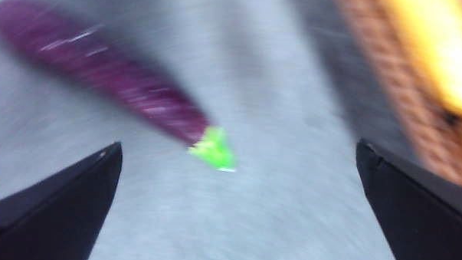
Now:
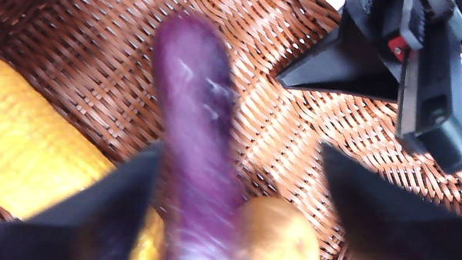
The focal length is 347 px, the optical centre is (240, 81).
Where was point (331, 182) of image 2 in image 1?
on the gripper
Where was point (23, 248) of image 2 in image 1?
on the gripper
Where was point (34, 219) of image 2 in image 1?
on the gripper
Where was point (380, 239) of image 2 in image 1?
on the gripper
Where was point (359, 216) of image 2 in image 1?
on the gripper
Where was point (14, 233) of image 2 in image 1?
on the gripper
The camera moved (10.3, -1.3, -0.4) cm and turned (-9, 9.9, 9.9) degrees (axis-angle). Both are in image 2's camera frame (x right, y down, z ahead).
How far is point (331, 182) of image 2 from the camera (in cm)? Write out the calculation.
In image 1: it moves with the camera, so can't triangulate
Estimated depth ≈ 9.6 cm
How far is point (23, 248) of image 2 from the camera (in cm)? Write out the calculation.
In image 1: it moves with the camera, so can't triangulate
Estimated depth ≈ 5.2 cm
